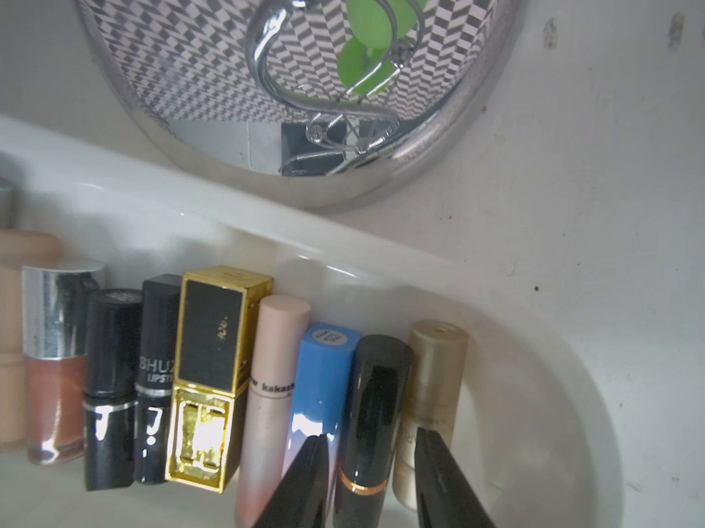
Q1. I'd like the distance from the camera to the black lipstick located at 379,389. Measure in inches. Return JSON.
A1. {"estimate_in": 3.9}

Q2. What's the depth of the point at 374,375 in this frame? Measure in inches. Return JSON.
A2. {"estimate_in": 3.9}

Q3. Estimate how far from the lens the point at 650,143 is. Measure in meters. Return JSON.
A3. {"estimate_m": 0.106}

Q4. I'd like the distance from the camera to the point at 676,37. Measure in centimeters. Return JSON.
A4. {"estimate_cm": 10.2}

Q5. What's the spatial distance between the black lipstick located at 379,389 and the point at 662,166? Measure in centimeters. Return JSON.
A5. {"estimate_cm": 12.5}

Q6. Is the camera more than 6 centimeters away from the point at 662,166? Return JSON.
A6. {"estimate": true}

